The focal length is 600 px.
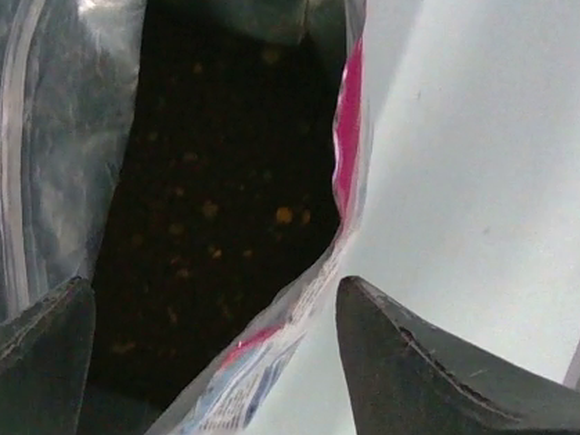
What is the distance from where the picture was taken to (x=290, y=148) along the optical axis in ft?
1.056

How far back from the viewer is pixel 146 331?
324mm

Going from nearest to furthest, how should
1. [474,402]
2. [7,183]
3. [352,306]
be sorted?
1. [474,402]
2. [352,306]
3. [7,183]

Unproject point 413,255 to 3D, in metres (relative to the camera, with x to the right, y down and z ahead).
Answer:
(0.093, 0.030, 0.480)

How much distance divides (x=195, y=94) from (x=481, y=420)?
0.888 ft

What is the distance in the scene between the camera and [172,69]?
310 millimetres

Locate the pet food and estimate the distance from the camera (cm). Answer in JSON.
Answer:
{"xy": [219, 201], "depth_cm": 32.2}

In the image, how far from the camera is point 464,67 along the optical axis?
47.8cm

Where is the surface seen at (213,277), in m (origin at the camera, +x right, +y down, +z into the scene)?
(-0.043, 0.033, 0.326)

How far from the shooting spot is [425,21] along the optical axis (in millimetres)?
471

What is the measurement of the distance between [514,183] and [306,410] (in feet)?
0.792

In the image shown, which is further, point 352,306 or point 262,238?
point 262,238

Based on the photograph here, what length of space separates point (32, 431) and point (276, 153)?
24.0cm

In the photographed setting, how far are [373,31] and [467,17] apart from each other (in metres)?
0.075

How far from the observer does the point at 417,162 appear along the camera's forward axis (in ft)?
1.562

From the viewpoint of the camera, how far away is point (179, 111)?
31.4 centimetres

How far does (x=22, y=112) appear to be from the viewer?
0.167 m
